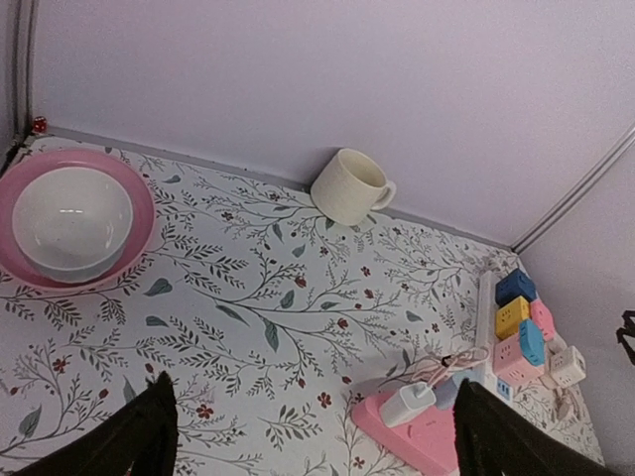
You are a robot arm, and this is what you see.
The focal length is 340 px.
Q1. How far is the pink plate at (139, 192) from where the picture was taken? Give it in centimetres. A rough figure will do. Say it as you would aloud.
A1. thirty-five centimetres

Q2. Estimate the distance that separates the pink plate at (139, 192) and point (284, 37). Give it in centimetres. A rough figure will do. Say it as you would aloud.
A2. twenty-six centimetres

Q3. Next: depth of point (599, 147) minus depth of point (467, 346). Give it in centimetres. A rough figure will do. Say it as you would aloud.
A3. thirteen centimetres

